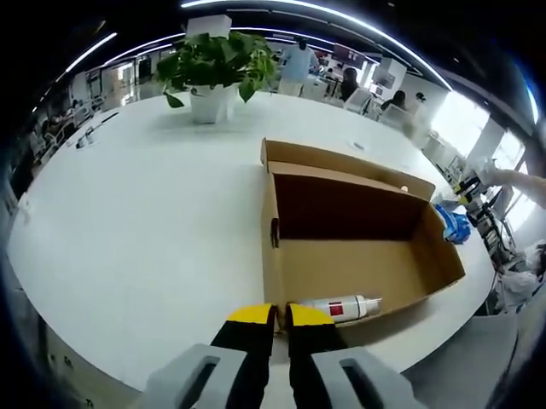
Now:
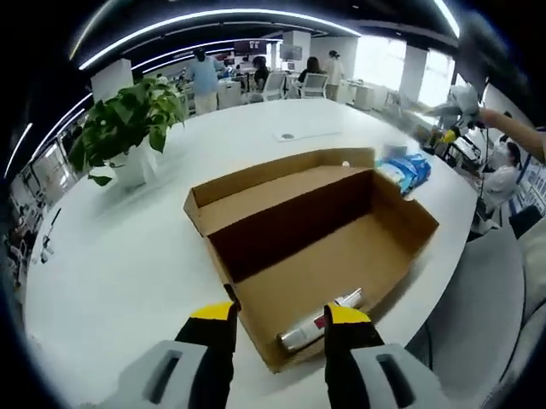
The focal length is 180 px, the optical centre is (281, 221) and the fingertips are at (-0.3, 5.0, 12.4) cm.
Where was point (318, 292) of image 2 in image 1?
[342, 282]
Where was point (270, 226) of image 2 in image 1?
[328, 199]
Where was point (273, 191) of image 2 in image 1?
[337, 175]
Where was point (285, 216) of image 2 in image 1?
[342, 199]
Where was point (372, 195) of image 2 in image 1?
[417, 225]
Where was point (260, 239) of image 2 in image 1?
[313, 208]
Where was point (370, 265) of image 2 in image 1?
[393, 283]
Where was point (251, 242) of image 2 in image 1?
[304, 205]
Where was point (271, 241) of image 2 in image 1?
[320, 216]
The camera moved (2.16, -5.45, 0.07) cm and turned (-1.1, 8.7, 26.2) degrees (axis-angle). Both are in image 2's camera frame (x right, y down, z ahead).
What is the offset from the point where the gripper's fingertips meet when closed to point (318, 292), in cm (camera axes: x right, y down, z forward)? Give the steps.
In image 1: (342, 282)
Lens distortion: small
With the camera's turn undone = (342, 282) rotated by (1.1, -8.7, -26.2) degrees = (332, 250)
Parallax in y = 250 - 292 = -42 px
Pixels from centre = 250 - 221 = 29 px
Depth = (focal length * move down - pixels from centre * move ahead) / parallax = (180 * (-5.45) - 29 * 0.07) / (-42) = (-981 - 2.03) / (-42) = -983.03 / (-42) = 23.4 cm
Right of the camera ~ 5.2 cm
Down from the camera ~ 10.0 cm
Offset = (right, down, depth) - fingertips = (5.2, 10.0, 23.4) - (-0.3, 5.0, 12.4) = (5.5, 5.0, 11.0) cm
Between the fingers? no
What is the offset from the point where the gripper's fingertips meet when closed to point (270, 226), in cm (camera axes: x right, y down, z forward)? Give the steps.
In image 1: (328, 199)
Lens distortion: small
With the camera's turn undone = (328, 199) rotated by (1.1, -8.7, -26.2) degrees = (286, 184)
Parallax in y = 184 - 226 = -42 px
Pixels from centre = 184 - 221 = -37 px
Depth = (focal length * move down - pixels from centre * move ahead) / parallax = (180 * (-5.45) - (-37) * 0.07) / (-42) = (-981 - (-2.59)) / (-42) = -978.41 / (-42) = 23.3 cm
Right of the camera = (x - centre x) * depth / focal length = (270 - 281) * 23.3 / 180 = -1.4 cm
Down from the camera = (y - centre y) * depth / focal length = (226 - 221) * 23.3 / 180 = 0.6 cm
Offset = (right, down, depth) - fingertips = (-1.4, 0.6, 23.3) - (-0.3, 5.0, 12.4) = (-1.1, -4.4, 10.9) cm
Between the fingers? no
